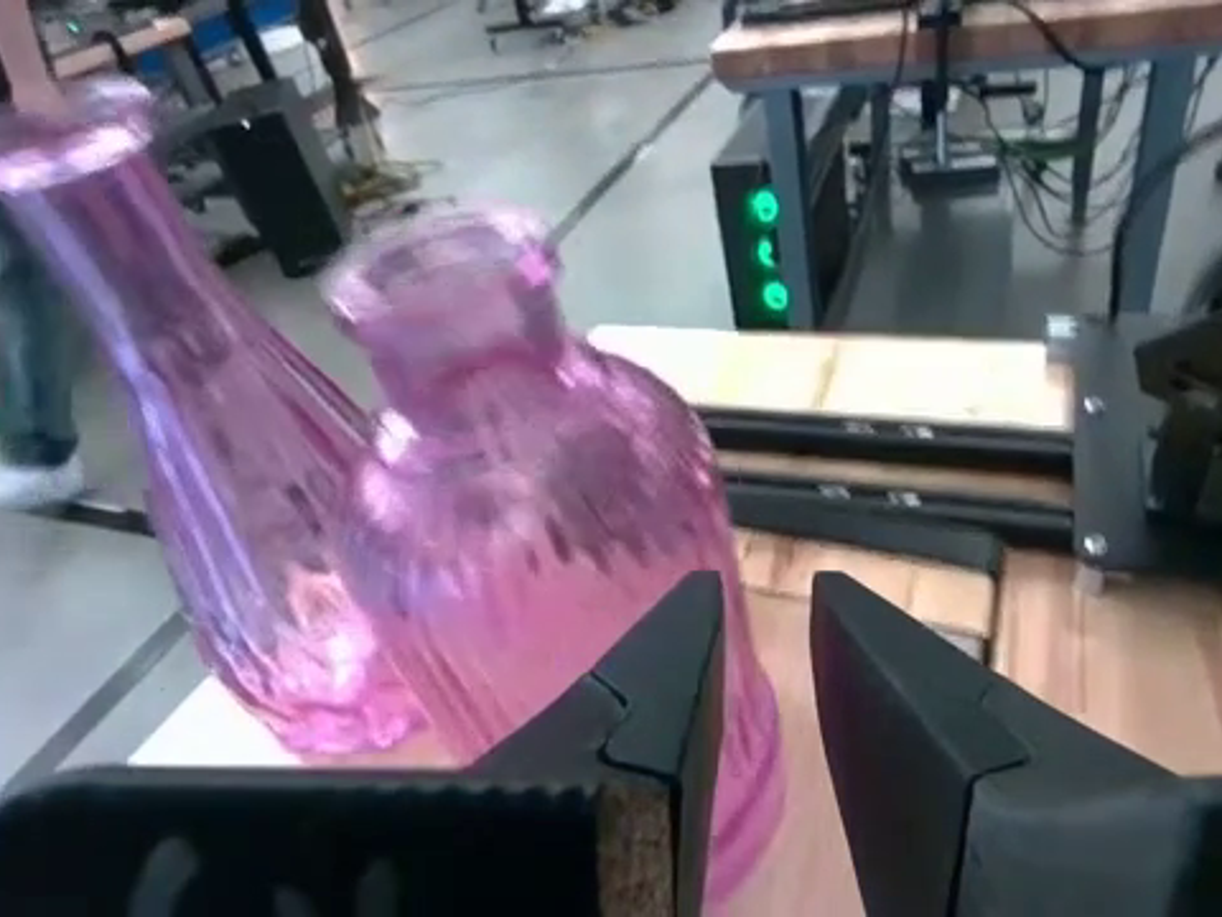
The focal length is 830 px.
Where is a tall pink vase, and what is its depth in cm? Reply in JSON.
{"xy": [248, 421], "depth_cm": 16.4}
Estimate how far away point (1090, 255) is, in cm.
201.6
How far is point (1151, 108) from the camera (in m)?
1.203
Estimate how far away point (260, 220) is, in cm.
299.0
